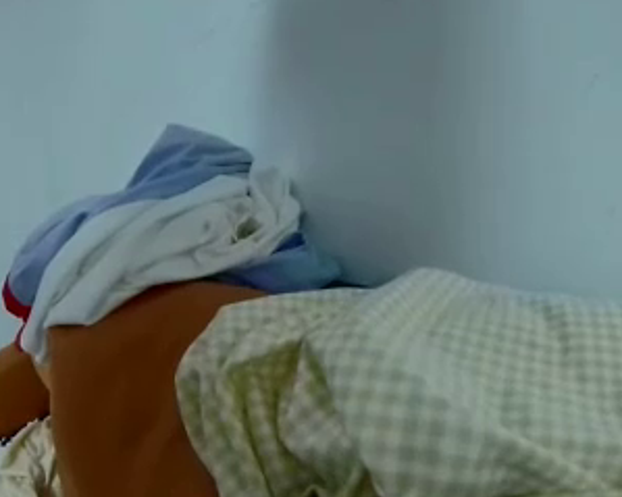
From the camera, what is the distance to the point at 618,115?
0.446ft

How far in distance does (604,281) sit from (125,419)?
0.31 m

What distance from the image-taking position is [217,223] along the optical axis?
0.826 feet

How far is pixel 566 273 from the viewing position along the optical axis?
16.7cm

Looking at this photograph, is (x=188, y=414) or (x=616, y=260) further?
(x=616, y=260)

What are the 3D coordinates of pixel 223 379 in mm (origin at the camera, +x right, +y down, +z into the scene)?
(-33, 44, 108)

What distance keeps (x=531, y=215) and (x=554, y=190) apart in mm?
23

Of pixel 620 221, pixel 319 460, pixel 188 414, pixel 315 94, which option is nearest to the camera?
pixel 319 460

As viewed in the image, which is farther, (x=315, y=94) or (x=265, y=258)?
(x=315, y=94)

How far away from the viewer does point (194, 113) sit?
1.465 ft

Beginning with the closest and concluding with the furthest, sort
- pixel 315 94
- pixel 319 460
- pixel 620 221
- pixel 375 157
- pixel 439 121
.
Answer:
pixel 319 460 → pixel 620 221 → pixel 439 121 → pixel 375 157 → pixel 315 94

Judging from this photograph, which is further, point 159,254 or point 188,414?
point 159,254

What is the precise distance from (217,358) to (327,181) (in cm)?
21.9

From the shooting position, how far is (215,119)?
413mm

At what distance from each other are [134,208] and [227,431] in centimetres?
20.3

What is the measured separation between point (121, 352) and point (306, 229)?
0.649 feet

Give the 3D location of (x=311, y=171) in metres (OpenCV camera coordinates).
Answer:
(-0.001, -0.073, 0.317)

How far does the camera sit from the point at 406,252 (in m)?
0.26

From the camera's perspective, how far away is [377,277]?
10.99 inches

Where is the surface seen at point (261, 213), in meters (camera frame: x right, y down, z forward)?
(-0.040, -0.029, 0.273)

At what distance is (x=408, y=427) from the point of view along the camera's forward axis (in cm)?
7.3

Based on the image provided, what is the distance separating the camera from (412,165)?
0.24 metres

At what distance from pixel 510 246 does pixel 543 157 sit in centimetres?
6.5
